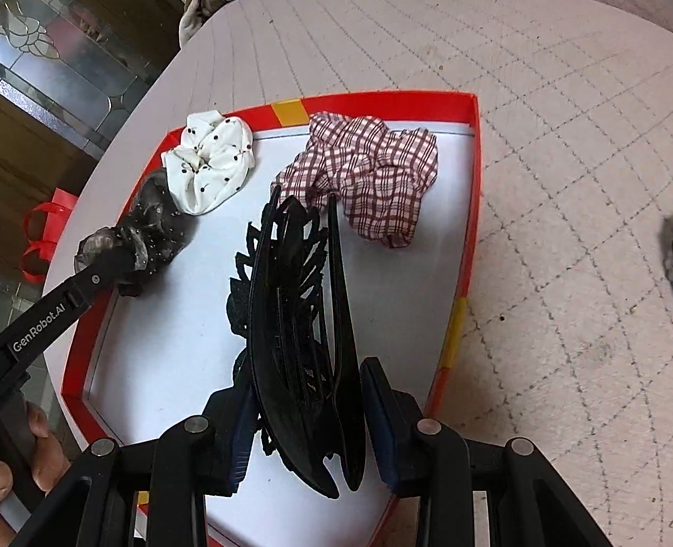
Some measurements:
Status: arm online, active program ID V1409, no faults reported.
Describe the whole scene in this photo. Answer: A white tray with a red and yellow rim sits on a pale table covered with a diamond-patterned surface. Scrunchies lie in it: a white one with dark dots, a red and white checked one, and a shiny dark one by a second black gripper arm at the left. In the foreground, black gripper jaws are around a black hair claw clip.
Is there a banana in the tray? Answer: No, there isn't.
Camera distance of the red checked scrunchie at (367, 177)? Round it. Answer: ~5 inches.
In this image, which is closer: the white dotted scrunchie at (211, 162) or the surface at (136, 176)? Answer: The white dotted scrunchie at (211, 162).
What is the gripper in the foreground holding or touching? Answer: A black hair claw clip
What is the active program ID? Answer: V1409
